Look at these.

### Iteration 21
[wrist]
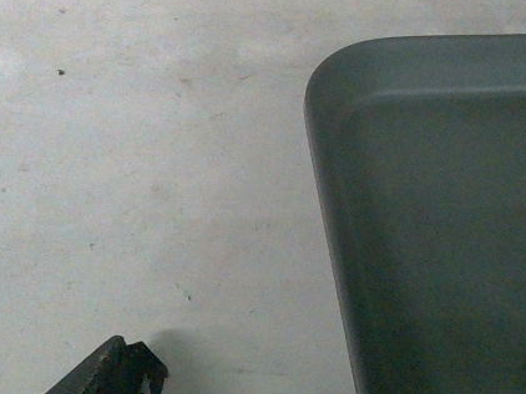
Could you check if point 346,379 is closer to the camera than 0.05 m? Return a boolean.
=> false
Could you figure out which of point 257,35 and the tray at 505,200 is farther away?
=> point 257,35

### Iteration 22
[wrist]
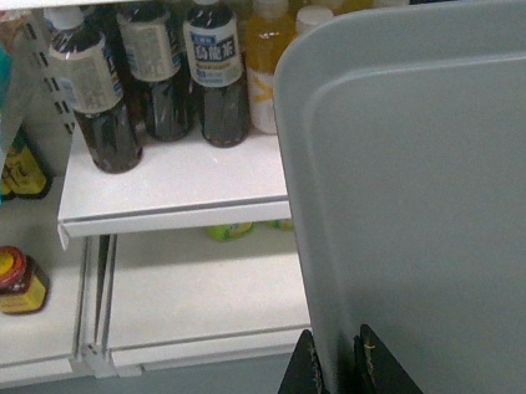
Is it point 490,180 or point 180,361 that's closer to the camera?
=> Closer: point 490,180

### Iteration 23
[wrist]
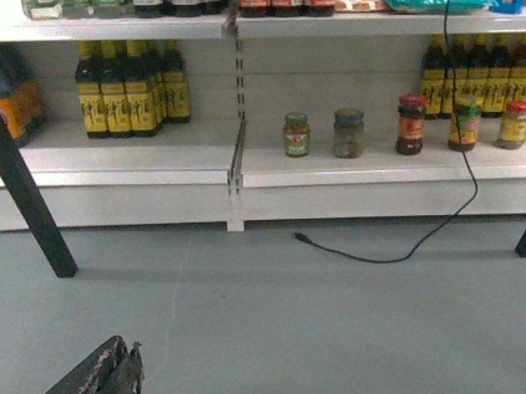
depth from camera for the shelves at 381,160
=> Maybe 1.182 m.
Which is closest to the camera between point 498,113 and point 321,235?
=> Point 321,235 is nearer the lens.
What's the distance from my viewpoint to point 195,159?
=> 1.210 m.
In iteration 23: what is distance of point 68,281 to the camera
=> About 1.071 m.
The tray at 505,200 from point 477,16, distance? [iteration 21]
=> About 0.108 m, straight-line.
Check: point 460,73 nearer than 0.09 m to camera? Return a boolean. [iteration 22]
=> false
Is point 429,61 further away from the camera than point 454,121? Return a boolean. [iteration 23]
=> true
